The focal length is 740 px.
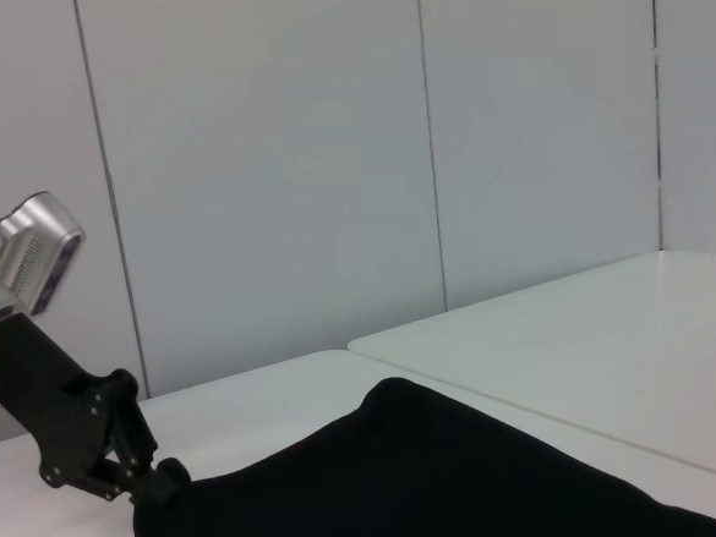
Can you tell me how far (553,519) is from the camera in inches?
16.85

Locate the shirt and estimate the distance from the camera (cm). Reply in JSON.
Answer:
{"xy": [459, 493], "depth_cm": 46.6}

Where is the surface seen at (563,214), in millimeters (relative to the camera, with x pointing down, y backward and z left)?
(-76, -1039, -288)

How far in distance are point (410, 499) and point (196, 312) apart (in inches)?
16.93

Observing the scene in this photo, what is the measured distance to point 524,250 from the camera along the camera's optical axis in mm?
1019

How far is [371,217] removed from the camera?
90.4cm

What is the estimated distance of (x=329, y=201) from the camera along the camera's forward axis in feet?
2.872

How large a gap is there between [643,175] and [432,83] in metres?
0.385

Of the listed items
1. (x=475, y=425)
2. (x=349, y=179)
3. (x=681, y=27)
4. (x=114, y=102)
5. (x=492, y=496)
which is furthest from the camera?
(x=681, y=27)

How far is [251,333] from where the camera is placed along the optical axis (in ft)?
2.811

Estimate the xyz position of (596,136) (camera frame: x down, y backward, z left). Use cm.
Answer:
(-18.5, -104.2, -33.4)

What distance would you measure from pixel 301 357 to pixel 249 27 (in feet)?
1.192

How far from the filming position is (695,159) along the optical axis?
105.0cm

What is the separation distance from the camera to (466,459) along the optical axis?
0.511 m

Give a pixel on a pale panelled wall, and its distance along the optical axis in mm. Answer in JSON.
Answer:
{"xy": [337, 163], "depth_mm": 873}

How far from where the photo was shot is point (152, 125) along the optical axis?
0.774 m

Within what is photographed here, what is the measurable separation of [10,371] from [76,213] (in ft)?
1.021

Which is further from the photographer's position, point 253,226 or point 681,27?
point 681,27

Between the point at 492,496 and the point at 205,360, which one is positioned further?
the point at 205,360
